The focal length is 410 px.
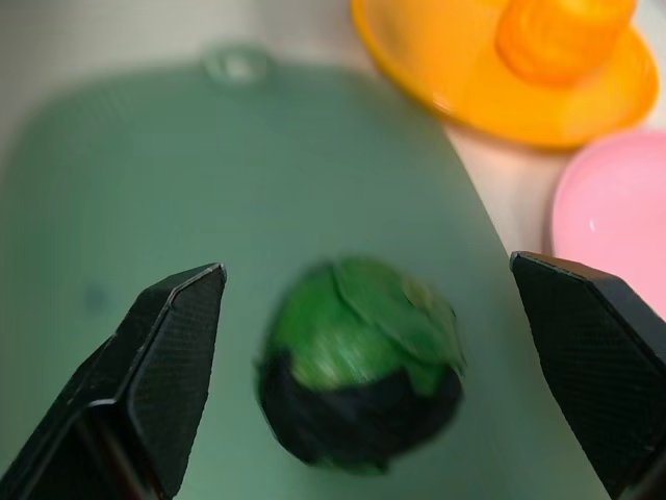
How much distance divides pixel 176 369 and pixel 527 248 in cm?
17.5

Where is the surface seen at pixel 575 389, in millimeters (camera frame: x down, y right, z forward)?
(26, 47, 76)

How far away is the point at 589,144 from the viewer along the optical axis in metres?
0.233

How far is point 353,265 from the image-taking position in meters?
0.126

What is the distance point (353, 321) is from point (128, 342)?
6.3cm

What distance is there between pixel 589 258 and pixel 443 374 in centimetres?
11.7

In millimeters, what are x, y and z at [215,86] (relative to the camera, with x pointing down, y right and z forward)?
(-86, -59, 216)

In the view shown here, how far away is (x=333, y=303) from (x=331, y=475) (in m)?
0.050

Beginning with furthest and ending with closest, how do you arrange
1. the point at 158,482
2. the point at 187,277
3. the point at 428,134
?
the point at 428,134 → the point at 187,277 → the point at 158,482

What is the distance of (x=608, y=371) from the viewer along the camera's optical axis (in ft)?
0.222

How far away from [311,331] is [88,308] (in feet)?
0.294

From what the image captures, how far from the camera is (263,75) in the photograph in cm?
22.6

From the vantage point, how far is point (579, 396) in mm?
75

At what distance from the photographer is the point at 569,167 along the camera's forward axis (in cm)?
21.9

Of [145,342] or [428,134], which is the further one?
[428,134]

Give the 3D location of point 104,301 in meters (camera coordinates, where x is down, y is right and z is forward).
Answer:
(0.019, -0.083, 0.152)

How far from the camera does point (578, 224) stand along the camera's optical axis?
0.666 feet

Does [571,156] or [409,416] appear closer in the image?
[409,416]

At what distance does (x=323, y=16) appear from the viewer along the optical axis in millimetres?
266

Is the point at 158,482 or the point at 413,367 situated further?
the point at 413,367

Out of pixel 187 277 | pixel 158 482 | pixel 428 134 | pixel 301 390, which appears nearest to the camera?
pixel 158 482

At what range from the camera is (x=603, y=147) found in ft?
0.751
